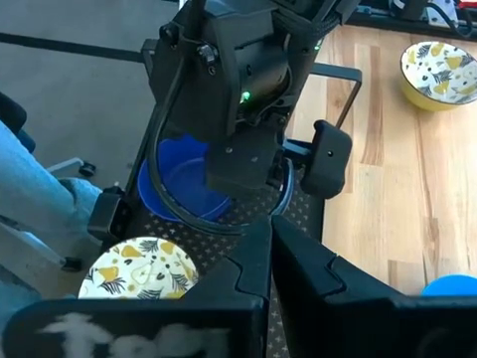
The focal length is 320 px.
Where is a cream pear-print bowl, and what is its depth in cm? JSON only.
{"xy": [145, 269], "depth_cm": 35.8}
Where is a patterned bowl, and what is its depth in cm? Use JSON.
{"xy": [443, 80], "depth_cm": 50.1}
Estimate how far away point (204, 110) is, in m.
0.19
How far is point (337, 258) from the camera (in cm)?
7.5
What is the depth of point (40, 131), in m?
1.36
